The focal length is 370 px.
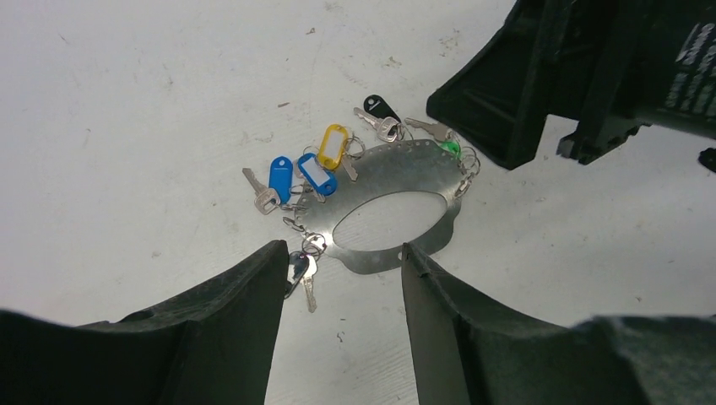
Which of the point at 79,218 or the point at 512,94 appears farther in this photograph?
the point at 79,218

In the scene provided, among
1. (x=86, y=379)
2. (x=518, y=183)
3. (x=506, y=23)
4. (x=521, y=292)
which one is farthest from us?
(x=518, y=183)

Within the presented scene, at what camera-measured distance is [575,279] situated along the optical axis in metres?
0.341

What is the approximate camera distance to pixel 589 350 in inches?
1.32

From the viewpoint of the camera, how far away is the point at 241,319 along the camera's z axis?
91mm

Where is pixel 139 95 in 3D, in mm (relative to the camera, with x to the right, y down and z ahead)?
(-230, -118, 384)

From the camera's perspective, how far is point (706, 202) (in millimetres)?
356

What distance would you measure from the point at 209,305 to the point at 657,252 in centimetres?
41.7

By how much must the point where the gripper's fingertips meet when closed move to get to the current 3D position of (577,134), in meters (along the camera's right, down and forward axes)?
(0.104, -0.049, 0.013)

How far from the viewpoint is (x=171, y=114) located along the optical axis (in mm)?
379

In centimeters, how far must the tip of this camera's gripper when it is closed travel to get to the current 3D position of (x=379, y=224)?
20.6

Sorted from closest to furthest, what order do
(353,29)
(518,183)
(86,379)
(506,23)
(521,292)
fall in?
(86,379) < (506,23) < (521,292) < (518,183) < (353,29)

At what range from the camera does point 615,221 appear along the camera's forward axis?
352 mm

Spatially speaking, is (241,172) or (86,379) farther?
(241,172)

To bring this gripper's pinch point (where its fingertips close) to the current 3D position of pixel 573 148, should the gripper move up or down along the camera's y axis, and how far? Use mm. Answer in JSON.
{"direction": "up", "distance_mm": 44}

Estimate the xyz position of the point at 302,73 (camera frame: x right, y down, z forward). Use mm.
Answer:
(-57, -142, 389)

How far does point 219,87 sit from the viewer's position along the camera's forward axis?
386 millimetres

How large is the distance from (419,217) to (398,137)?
3.31 inches

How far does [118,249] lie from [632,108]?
40.7 centimetres

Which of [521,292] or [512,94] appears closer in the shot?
[512,94]

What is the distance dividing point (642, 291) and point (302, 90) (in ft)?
1.264

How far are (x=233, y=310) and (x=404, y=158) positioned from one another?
0.301 m

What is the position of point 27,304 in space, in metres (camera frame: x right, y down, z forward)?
(-0.308, 0.091, 0.339)

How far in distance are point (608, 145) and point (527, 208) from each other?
188mm

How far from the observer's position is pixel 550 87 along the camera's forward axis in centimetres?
16.0

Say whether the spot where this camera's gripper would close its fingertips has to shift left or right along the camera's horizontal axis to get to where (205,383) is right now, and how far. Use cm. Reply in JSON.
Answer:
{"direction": "left", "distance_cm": 2.4}

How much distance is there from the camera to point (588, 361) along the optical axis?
0.112ft
